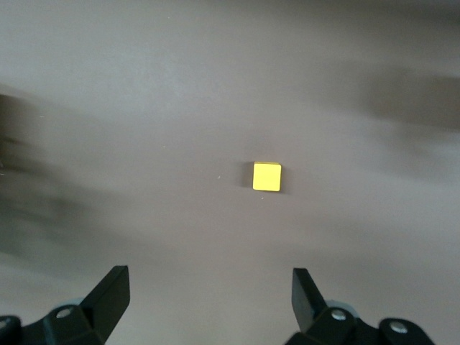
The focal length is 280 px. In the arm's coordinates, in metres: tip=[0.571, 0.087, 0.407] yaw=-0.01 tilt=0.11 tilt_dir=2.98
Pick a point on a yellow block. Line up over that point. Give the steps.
Yellow block: at (267, 172)
Spot straight below the gripper: (246, 182)
Error right in the image: about 0.042 m
Error up in the image: about 0.027 m
Image right, in the arm's axes = (cos(yaw), sin(yaw)) = (cos(-0.01), sin(-0.01)) = (1.000, -0.010)
Image up, in the arm's axes = (-sin(yaw), cos(yaw)) = (0.010, 1.000)
Move = error right * image right + error up * image up = 0.042 * (1.000, -0.010) + 0.027 * (0.010, 1.000) = (0.042, 0.027) m
New position = tip + move = (0.571, 0.087) + (0.042, 0.027) = (0.613, 0.114) m
Distance to move = sqrt(0.042^2 + 0.027^2) = 0.050 m
Lined up before moving (within 0.02 m)? 0.050 >= 0.02, so no
